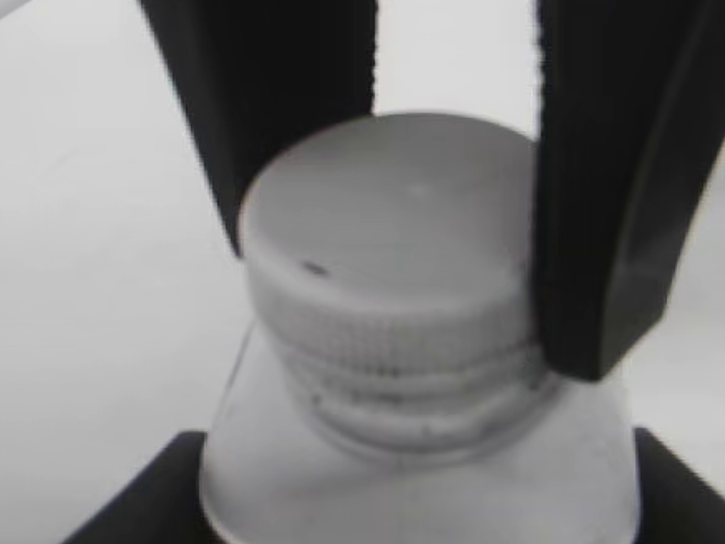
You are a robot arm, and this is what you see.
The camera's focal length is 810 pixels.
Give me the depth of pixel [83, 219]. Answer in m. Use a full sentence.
Seen from the camera, pixel [83, 219] lies at a depth of 0.345 meters.
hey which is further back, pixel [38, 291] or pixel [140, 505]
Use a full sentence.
Between pixel [140, 505] and pixel [38, 291], the one that lies farther from the camera is pixel [38, 291].
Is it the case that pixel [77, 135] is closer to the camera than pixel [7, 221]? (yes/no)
No
